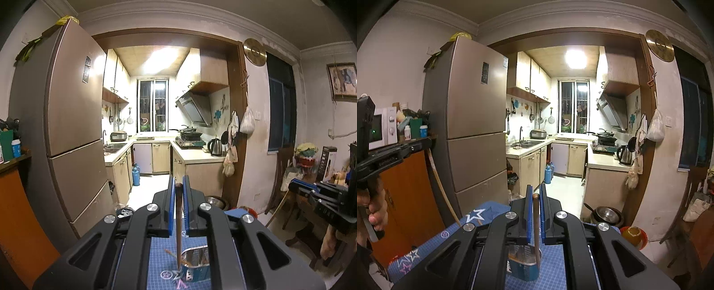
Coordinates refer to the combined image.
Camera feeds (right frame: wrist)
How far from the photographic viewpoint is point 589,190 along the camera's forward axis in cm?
138.1

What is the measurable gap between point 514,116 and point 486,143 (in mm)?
1561

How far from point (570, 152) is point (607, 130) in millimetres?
995

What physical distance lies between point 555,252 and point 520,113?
2.527m

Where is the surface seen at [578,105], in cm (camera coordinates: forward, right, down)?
(310.6, 104.4, -111.6)

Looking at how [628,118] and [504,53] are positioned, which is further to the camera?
[628,118]

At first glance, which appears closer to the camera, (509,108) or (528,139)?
(509,108)

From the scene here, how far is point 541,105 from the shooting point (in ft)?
10.602

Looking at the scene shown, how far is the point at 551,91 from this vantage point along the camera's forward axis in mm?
3089

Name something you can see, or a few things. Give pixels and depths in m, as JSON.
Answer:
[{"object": "metal bowl", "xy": [608, 215], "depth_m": 1.219}]

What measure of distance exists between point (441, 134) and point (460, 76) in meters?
0.386

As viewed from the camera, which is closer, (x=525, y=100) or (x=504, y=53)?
(x=504, y=53)

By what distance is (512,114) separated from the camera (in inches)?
93.86

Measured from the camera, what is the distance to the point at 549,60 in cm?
205.2

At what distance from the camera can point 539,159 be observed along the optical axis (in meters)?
2.289

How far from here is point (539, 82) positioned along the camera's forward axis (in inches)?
92.24

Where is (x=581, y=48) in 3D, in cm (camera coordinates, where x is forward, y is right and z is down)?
(148.8, 66.5, -149.4)

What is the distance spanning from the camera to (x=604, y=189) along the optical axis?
51.70 inches
